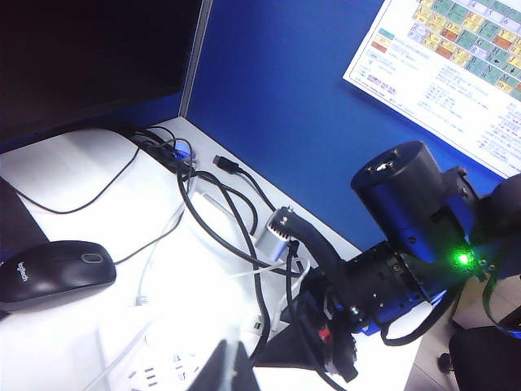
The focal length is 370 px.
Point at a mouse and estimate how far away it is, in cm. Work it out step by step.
Location: (53, 273)
Endpoints: (48, 241), (60, 300)
Size in pixels = √((60 - 48)² + (300 - 241)²) = 60 px
Actual size ≈ 5.7 cm
Depth = focal length · actual size / size in pixels = 370 · 5.7 / 60 = 35.1 cm
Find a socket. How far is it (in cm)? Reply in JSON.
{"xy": [155, 372], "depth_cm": 32.5}
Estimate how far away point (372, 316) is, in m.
0.296
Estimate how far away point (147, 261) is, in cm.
43.0
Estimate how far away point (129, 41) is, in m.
0.341
